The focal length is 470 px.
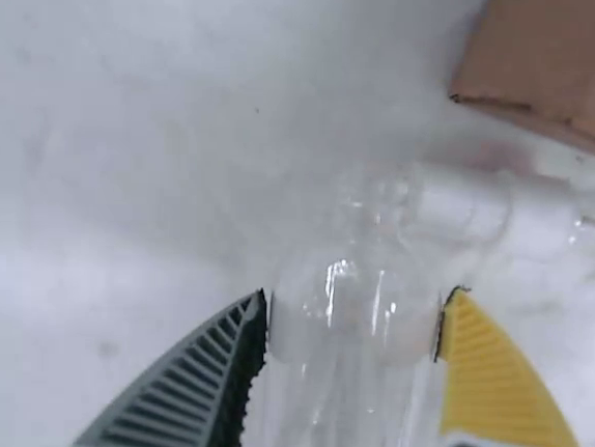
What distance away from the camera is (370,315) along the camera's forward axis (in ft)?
0.409

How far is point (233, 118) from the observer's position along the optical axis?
12.6 cm

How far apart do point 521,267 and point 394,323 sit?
0.176ft

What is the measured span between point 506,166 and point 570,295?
5.3cm

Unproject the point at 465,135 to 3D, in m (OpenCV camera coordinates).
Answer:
(0.047, -0.025, 0.131)

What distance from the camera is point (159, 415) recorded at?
0.085 metres

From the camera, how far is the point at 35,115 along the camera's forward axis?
4.87 inches

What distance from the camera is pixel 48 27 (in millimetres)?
117

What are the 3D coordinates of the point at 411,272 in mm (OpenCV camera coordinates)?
(32, 14, 132)

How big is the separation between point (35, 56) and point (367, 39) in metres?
0.085

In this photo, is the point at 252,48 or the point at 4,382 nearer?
the point at 252,48

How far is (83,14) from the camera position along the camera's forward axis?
116 mm

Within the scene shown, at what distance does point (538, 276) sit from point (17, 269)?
0.525 feet

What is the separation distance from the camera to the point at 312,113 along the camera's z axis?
0.416 ft

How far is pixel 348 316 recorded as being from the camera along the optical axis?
125 millimetres

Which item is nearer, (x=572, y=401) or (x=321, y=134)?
(x=321, y=134)

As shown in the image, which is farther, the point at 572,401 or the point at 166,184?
the point at 572,401

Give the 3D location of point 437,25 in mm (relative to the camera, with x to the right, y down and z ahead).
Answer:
(36, -51, 121)

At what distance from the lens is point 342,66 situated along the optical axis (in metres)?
0.123

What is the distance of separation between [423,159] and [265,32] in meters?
0.055

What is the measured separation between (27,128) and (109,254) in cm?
4.0
